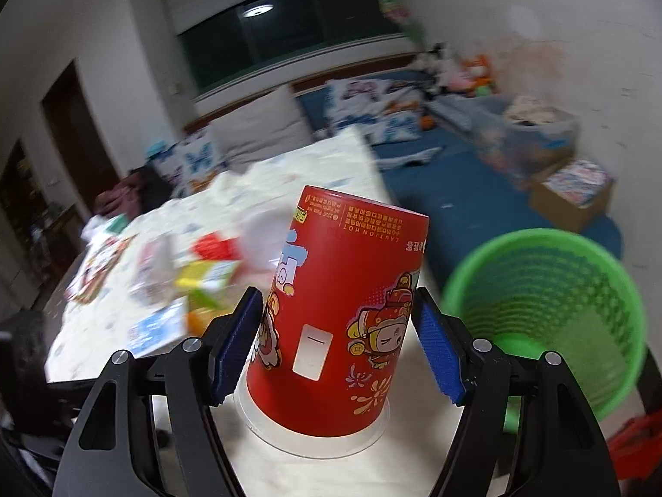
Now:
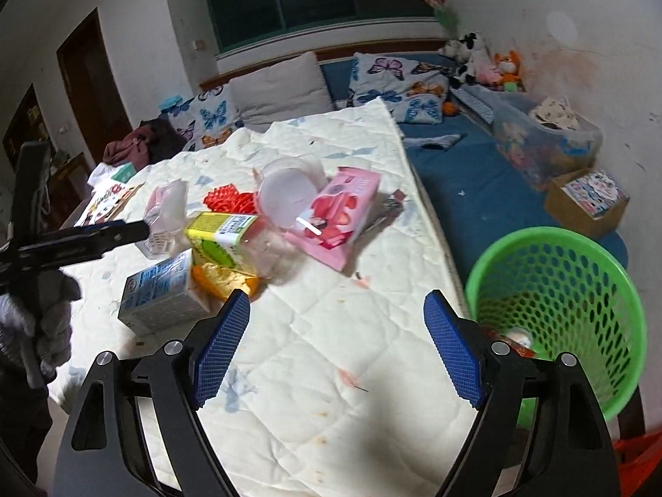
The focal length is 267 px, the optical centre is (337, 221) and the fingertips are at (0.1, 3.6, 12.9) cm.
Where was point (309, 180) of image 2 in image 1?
[288, 220]
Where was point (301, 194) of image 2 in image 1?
[280, 235]
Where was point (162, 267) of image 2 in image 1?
[160, 315]
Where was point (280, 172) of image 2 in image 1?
[258, 216]
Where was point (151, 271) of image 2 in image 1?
[150, 319]
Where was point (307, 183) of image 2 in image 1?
[285, 223]
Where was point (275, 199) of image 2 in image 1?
[257, 242]
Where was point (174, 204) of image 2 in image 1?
[163, 257]
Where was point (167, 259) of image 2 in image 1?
[164, 307]
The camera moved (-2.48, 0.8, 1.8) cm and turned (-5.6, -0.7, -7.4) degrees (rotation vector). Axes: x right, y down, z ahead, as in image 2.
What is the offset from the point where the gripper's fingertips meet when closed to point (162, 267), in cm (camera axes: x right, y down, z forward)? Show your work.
Match in image 1: (160, 315)
Lens distortion: too large to triangulate
Depth ≈ 24.3 cm
Right of the camera ≈ -19.0 cm
Down from the camera ≈ 5.0 cm
Offset = (right, down, depth) - fingertips = (-19.0, 5.0, 24.3) - (0.1, 3.6, 12.9) = (-19.1, 1.4, 11.4) cm
Between the fingers? no
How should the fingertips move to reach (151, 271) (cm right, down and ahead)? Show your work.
Match in image 1: (150, 319)
Lens distortion: too large to triangulate
Depth ≈ 24.3 cm
Right of the camera ≈ -20.8 cm
Down from the camera ≈ 5.5 cm
Offset = (right, down, depth) - fingertips = (-20.8, 5.5, 24.3) - (0.1, 3.6, 12.9) = (-20.9, 1.9, 11.4) cm
Between the fingers? no
